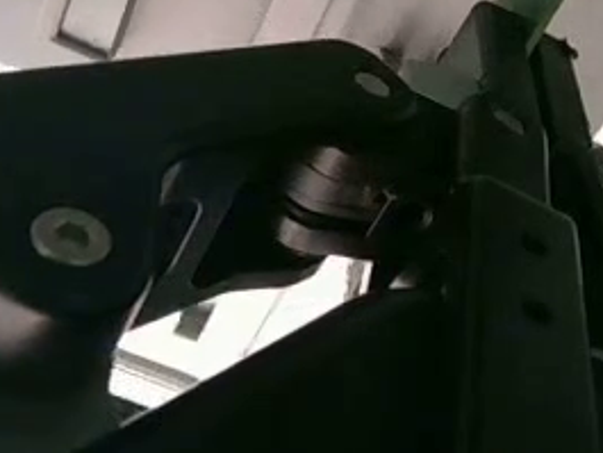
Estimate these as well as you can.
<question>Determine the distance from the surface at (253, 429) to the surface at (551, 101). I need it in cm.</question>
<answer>Looks like 8.2 cm.</answer>
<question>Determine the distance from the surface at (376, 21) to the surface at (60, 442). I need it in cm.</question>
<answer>Looks like 15.7 cm.</answer>
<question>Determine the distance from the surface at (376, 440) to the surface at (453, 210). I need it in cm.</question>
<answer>Looks like 3.1 cm.</answer>
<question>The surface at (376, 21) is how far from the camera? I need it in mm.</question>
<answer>It's about 215 mm away.</answer>
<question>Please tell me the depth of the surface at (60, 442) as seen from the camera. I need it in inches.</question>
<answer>Its depth is about 3.0 in.</answer>
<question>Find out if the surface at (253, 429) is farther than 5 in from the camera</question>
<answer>no</answer>
